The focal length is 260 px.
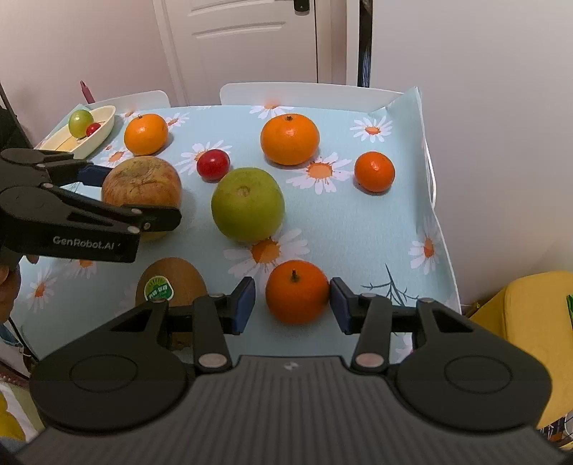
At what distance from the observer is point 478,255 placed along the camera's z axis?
57.4cm

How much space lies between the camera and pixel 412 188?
0.697ft

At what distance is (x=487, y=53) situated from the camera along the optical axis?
0.25 metres

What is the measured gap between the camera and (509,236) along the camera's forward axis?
496mm

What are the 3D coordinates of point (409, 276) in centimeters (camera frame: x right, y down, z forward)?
(8.4, 4.0, 17.1)

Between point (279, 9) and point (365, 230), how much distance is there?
1.14 meters

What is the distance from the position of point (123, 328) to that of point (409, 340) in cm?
15.1

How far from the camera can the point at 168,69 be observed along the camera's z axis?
1203 mm

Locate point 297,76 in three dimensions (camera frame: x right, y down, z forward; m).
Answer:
(0.037, -0.667, 1.123)

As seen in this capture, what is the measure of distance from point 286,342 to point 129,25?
1.42 metres

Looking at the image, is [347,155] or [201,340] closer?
[201,340]

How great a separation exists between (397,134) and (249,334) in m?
0.25

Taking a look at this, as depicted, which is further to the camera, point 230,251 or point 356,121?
point 356,121

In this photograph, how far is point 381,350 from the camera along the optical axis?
60 mm

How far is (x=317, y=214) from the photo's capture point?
0.713 feet

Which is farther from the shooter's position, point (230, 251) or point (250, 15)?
point (250, 15)

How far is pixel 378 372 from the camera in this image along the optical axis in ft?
0.17

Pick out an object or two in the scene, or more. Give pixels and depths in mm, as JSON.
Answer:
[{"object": "daisy tablecloth", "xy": [358, 222], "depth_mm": 209}, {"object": "small orange", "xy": [296, 292], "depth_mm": 127}, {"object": "green apple", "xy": [248, 204], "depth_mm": 171}, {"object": "small mandarin", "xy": [374, 171], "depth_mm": 213}, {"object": "kiwi", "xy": [172, 283], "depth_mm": 141}, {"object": "red tomato", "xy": [213, 165], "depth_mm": 240}]
